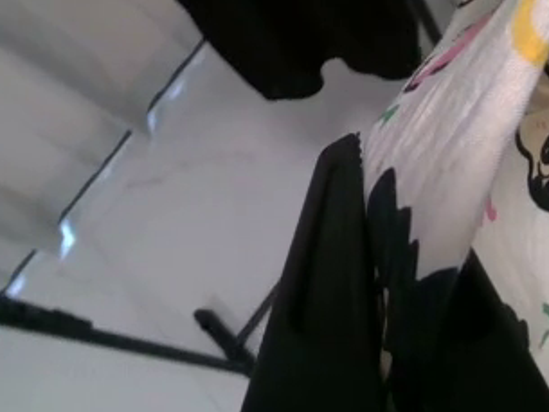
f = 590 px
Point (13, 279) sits one hundred sixty-seven centimetres from the camera.
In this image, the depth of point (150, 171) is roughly one hundred fifty-nine centimetres.
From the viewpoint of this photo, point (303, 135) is one hundred thirty-eight centimetres away.
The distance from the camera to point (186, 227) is one hundred forty-six centimetres.
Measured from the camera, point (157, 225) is one hundred fifty-one centimetres away.
